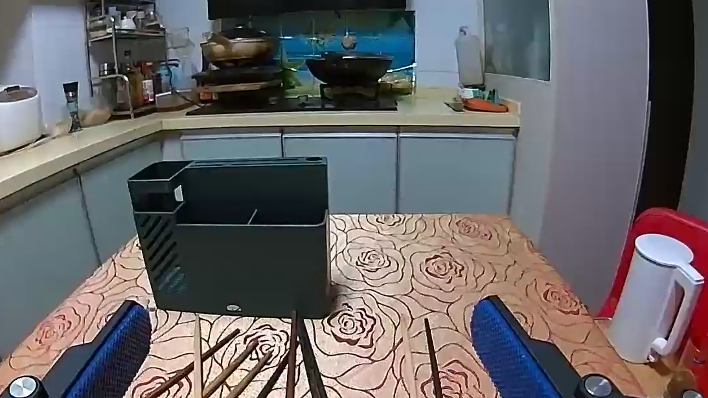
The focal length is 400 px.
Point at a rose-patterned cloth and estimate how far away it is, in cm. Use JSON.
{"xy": [398, 270], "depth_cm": 51.3}
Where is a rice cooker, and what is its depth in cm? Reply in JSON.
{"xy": [2, 118], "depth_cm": 91.2}
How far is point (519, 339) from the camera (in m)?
0.088
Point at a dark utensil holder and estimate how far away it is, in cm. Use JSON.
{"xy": [233, 237], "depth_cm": 39.9}
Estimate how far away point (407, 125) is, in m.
1.188
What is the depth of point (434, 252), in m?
0.551
